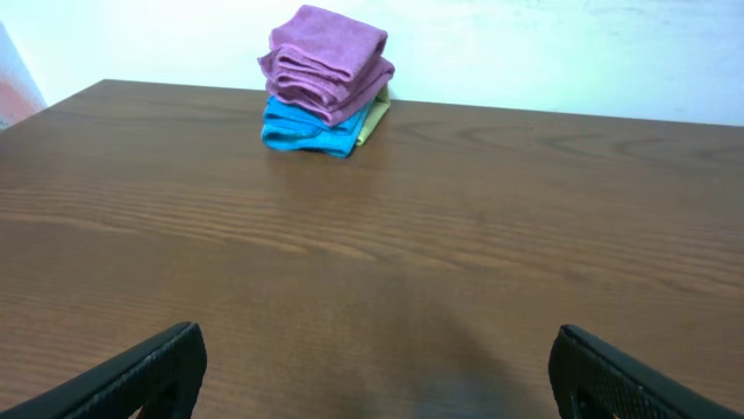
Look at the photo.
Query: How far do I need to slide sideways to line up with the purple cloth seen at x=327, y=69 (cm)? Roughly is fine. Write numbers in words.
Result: left by five centimetres
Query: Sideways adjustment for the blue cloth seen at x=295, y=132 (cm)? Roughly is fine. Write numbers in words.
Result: left by nine centimetres
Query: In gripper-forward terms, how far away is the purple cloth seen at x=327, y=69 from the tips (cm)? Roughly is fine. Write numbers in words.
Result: thirty-six centimetres
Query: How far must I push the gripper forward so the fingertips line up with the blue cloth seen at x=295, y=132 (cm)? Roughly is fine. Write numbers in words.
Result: thirty-eight centimetres
